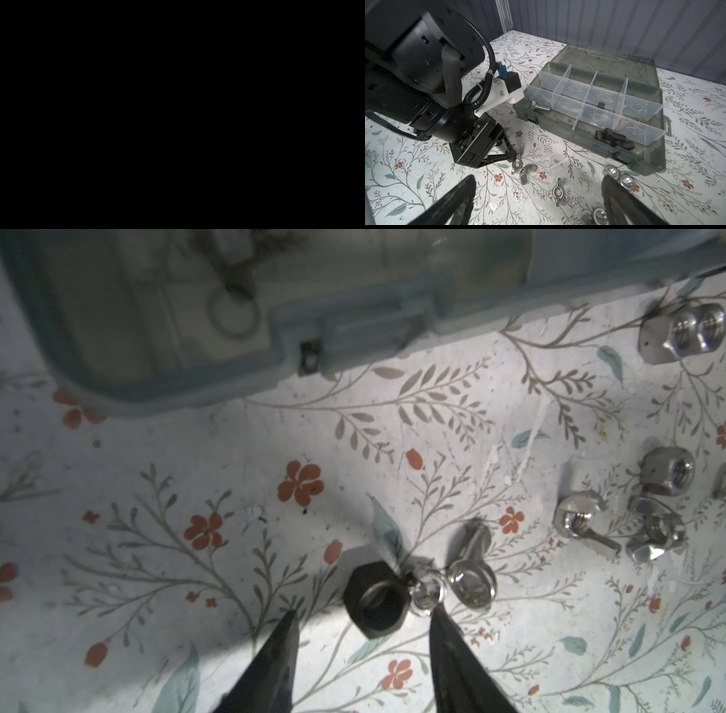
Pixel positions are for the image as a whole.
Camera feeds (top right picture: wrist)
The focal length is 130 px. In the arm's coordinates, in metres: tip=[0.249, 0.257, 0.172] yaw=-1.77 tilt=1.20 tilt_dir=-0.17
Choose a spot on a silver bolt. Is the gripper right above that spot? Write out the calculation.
Silver bolt: pixel (541, 107)
Going straight down, the gripper lands at: (544, 208)
Gap right in the picture ≈ -0.001 m
Gap up in the picture ≈ 0.200 m
Picture right, in the arm's axes = (cos(yaw), sin(yaw)) = (cos(-1.77), sin(-1.77)) = (-0.198, -0.980)
Picture up, in the arm's axes = (-sin(yaw), cos(yaw)) = (0.980, -0.198)
Move = gap right × picture right + gap up × picture up = -0.001 × (-0.198, -0.980) + 0.200 × (0.980, -0.198) = (0.196, -0.039) m
Target = tip + move = (0.249, 0.257) + (0.196, -0.039) = (0.445, 0.218) m
Distance to move = √(0.196² + (-0.039)²) = 0.200 m
Lined up (within 0.02 m)? 0.200 ≥ 0.02, so no
